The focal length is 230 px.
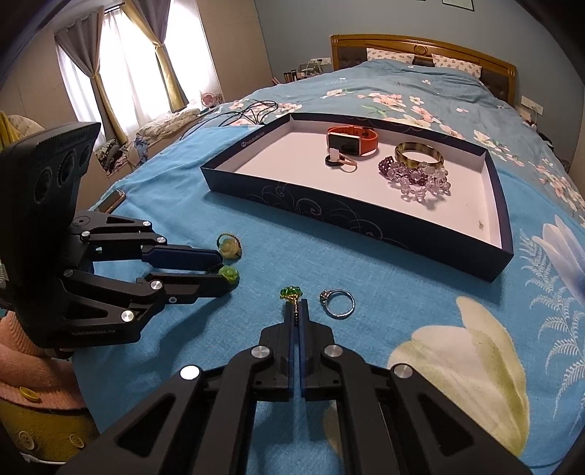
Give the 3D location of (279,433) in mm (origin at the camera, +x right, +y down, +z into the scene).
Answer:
(-8, 93, 88)

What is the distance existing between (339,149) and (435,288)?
19.5cm

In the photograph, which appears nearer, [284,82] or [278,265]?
[278,265]

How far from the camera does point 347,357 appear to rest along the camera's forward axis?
0.074m

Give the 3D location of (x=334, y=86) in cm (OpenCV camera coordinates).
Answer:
(18.7, -76.0, 80.5)

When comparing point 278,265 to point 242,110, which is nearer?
point 278,265

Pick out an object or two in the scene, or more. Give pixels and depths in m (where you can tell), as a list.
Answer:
- green-stone ring (291,292)
- silver ring (338,303)
- dark blue tray (347,216): 0.159 m

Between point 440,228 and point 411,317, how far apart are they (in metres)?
0.057

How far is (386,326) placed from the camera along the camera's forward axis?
117mm

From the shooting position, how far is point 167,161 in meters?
0.361

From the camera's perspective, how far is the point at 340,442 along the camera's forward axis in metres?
0.081

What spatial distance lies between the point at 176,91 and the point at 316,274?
2.658 metres

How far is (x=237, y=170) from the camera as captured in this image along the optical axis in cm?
26.7

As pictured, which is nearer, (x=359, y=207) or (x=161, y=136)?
(x=359, y=207)

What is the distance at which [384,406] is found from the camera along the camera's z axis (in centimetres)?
6.0

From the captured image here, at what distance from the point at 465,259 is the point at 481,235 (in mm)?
53

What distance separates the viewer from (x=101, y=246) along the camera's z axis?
120mm

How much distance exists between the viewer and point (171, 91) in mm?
1683
